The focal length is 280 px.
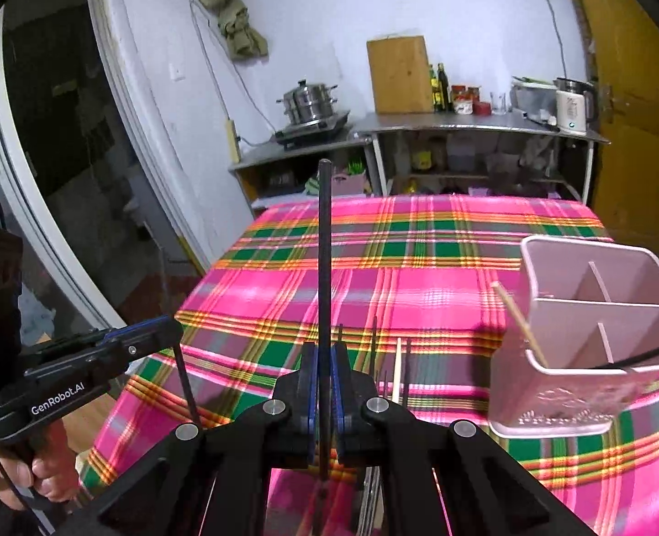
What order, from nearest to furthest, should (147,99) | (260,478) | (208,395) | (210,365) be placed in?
1. (260,478)
2. (208,395)
3. (210,365)
4. (147,99)

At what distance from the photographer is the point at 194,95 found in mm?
1050

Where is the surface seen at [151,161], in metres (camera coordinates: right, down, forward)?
(-0.816, -0.503, 1.046)

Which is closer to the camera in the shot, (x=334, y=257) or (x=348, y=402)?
(x=348, y=402)

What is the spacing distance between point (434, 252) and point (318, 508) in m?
0.355

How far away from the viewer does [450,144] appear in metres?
1.264

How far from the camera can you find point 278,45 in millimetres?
1255

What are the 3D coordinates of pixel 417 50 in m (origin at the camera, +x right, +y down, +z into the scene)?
(0.450, -1.107, 1.055)

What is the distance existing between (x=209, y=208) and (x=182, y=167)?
0.258 meters

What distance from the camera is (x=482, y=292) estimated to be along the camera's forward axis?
315 millimetres

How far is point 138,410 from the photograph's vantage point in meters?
0.285

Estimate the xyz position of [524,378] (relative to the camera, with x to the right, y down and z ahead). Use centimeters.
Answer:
(12.8, 6.9, 14.0)

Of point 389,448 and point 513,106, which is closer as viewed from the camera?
point 389,448

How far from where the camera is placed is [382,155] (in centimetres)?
119.5

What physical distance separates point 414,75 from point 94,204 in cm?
314.9

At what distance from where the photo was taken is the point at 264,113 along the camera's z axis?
155.5 centimetres

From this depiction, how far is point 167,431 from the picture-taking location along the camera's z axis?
0.257 meters

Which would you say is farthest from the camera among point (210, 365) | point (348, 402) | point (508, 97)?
point (508, 97)

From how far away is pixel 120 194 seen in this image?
2.426 meters

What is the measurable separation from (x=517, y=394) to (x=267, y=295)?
0.349 m

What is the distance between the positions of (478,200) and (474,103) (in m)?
1.017

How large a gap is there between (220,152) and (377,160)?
77.1 centimetres

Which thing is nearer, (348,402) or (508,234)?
(348,402)
